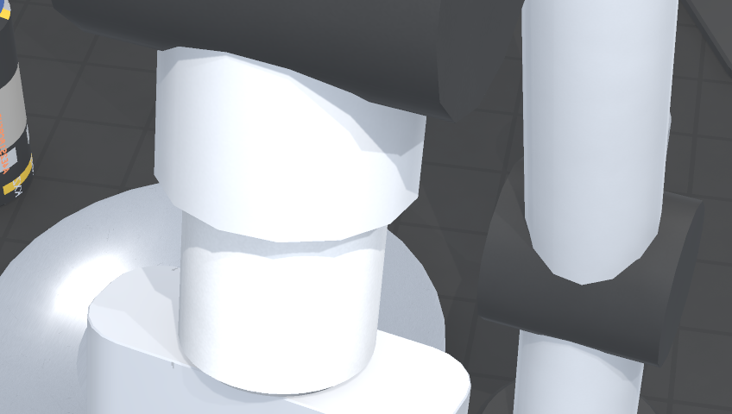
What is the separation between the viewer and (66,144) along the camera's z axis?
1.260 meters

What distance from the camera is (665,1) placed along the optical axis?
76.7 cm

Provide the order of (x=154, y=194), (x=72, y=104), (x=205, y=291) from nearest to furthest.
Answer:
(x=205, y=291)
(x=154, y=194)
(x=72, y=104)

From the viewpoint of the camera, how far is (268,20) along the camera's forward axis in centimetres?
40.3

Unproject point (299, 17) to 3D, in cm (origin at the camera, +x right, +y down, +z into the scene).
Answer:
(-1.3, -3.8, 39.8)

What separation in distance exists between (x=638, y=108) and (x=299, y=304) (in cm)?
38.0

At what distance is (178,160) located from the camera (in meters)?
0.442

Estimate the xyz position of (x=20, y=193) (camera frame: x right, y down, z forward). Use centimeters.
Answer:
(-21.1, -0.8, 121.5)

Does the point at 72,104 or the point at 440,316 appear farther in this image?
the point at 72,104

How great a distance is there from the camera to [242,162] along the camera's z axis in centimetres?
43.1

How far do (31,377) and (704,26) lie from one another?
524mm

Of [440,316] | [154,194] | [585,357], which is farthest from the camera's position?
[154,194]

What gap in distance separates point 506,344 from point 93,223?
0.255 m

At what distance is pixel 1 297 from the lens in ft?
3.707

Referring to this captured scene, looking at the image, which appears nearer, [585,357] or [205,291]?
[205,291]

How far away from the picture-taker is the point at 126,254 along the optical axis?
3.846 ft

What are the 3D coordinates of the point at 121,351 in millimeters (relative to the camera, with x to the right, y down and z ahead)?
(-60, 35, 488)

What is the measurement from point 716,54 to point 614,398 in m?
0.419

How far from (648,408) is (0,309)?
36.7 centimetres

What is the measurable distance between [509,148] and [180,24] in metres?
0.853

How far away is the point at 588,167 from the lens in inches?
32.90

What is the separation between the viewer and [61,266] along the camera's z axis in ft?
3.796
